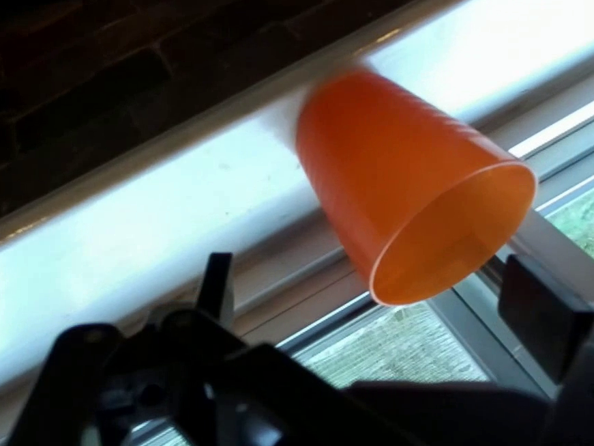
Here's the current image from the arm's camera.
Estimate the distance from the camera to the spot at pixel column 36, row 440. I need it in mm. A rough figure will do. Number only. -> 78
Estimate the distance from the camera to the spot at pixel column 13, row 378. I need it in mm. A rough figure will do. Number only. -> 288
Estimate the distance from the camera to the spot at pixel column 337, row 264. I need it in mm. A rough figure will do. Number only. -> 330
Estimate the distance from the camera to the spot at pixel column 58, row 203. I need it in mm. A rough figure will do. Number only. -> 225
